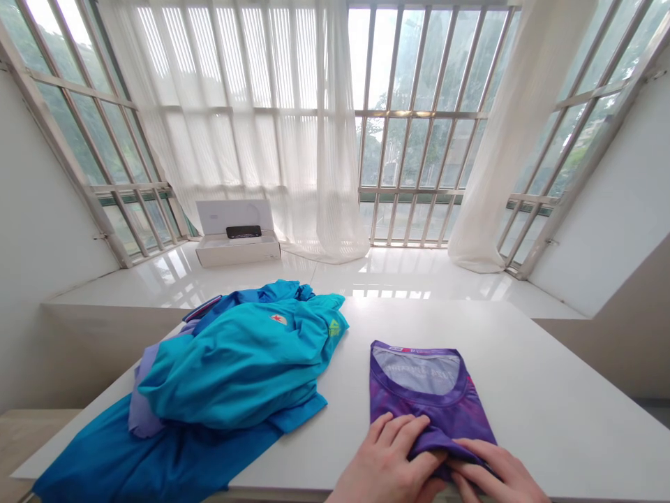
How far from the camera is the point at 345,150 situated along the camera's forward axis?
38.59 inches

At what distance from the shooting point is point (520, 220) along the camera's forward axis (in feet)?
3.064

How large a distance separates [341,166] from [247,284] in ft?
4.163

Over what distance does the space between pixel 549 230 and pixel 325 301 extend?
0.924m

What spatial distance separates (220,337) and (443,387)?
404 millimetres

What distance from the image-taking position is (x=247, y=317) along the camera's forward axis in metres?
0.429

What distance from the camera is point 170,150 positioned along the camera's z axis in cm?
103.8

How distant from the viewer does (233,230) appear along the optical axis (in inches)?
46.33

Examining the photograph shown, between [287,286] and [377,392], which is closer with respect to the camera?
[377,392]

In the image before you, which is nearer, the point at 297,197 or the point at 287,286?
the point at 287,286

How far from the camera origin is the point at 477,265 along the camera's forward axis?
39.24 inches

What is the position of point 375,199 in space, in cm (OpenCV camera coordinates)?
(21.9, -37.2, 115.0)

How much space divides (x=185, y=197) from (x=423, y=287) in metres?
1.565

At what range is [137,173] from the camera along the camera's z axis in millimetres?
1061

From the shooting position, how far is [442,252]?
120.4cm

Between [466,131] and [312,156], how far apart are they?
0.732 m

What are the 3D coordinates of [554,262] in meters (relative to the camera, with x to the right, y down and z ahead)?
(0.809, 0.054, 0.758)

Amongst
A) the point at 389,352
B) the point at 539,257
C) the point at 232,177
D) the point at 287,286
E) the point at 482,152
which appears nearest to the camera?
the point at 389,352

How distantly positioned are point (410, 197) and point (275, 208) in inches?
28.83

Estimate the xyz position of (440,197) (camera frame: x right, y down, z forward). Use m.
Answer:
(0.578, -0.392, 1.155)

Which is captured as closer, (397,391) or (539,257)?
(397,391)

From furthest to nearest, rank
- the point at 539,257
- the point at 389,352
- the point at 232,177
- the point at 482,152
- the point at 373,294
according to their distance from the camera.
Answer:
the point at 373,294
the point at 232,177
the point at 482,152
the point at 539,257
the point at 389,352

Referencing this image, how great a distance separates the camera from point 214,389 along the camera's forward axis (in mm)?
316
